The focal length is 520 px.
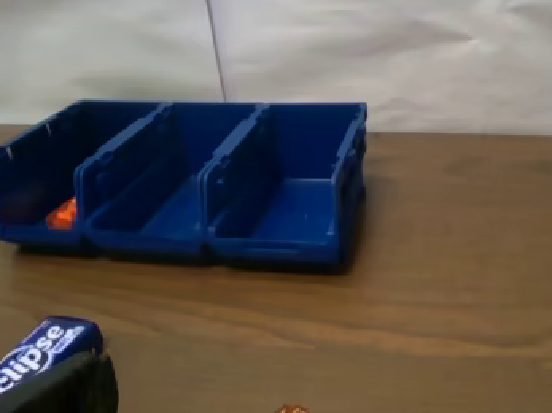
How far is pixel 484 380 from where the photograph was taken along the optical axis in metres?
0.288

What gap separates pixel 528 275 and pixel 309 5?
14.16 inches

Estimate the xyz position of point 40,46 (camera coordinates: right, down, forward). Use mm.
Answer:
(-280, -195, 683)

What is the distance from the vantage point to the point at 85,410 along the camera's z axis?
9.4 centimetres

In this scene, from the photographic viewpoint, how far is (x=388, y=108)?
57.9 centimetres

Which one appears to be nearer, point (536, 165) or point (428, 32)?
point (536, 165)

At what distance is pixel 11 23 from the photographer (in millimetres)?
679

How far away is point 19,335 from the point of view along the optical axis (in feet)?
1.268

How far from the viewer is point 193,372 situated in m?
0.332

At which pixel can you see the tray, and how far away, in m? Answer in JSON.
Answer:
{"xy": [287, 210], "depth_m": 0.474}

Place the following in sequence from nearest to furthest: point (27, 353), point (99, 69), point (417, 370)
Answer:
point (417, 370), point (27, 353), point (99, 69)

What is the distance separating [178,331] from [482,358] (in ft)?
0.652

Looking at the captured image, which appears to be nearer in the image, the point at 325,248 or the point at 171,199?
the point at 325,248

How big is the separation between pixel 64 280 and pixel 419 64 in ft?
1.293

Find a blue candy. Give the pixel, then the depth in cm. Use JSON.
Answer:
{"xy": [24, 361], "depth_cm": 32.7}

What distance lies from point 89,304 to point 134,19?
358 mm

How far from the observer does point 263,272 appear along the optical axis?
406mm

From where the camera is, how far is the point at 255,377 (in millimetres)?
320

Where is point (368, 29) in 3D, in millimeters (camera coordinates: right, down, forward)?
(99, -189, 542)
